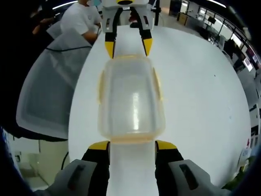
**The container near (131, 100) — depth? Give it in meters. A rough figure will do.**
0.22

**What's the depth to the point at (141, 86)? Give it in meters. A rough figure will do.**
0.24

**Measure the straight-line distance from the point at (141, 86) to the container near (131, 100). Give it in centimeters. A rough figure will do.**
5

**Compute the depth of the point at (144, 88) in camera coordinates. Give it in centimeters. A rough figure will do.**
24

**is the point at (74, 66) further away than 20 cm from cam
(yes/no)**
Yes

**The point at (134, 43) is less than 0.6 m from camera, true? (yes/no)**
Yes

